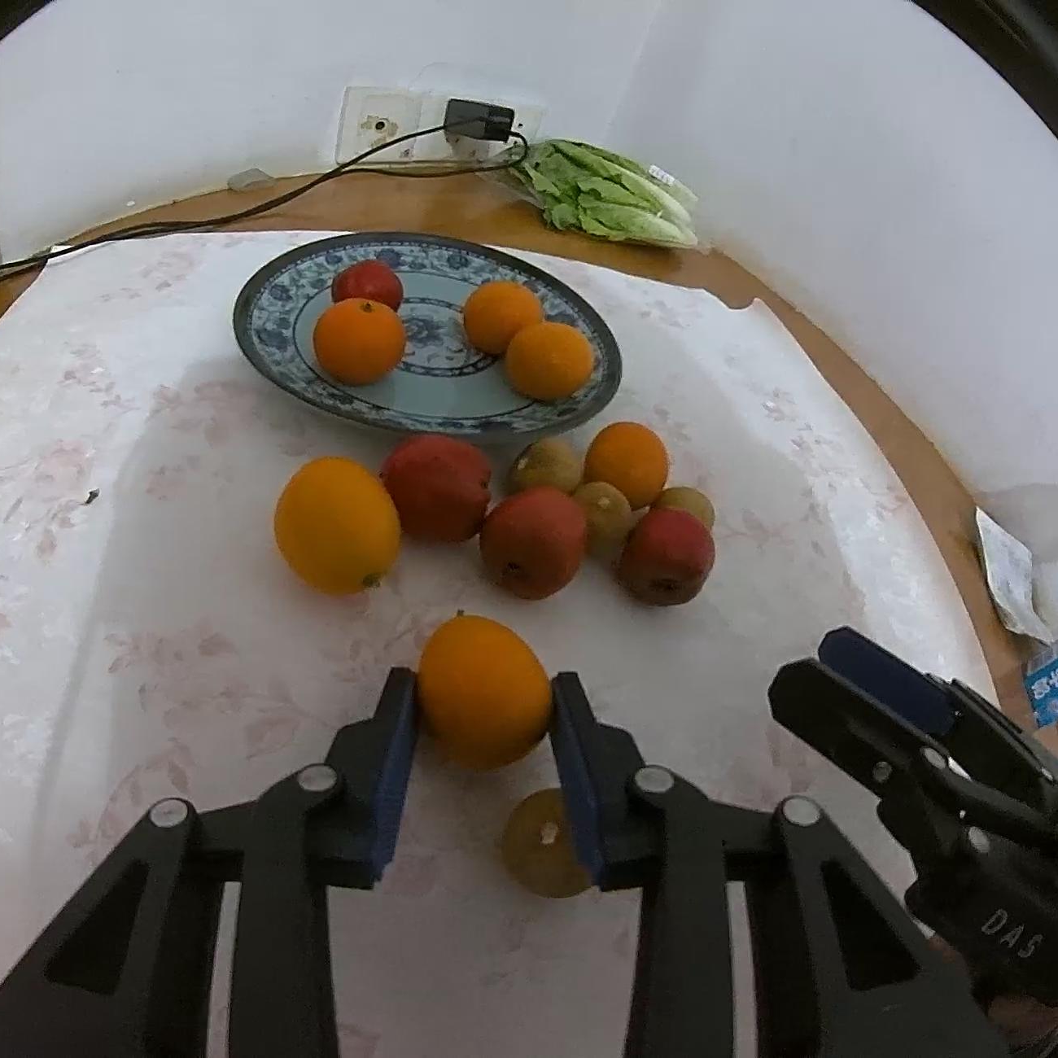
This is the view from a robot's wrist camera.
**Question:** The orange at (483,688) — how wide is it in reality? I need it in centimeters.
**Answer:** 3.0 cm.

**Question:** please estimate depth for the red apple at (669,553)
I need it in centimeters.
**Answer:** 14.7 cm.

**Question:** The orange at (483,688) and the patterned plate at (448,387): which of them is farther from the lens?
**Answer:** The patterned plate.

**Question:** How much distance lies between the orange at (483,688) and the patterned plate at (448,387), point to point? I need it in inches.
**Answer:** 5.2 in.

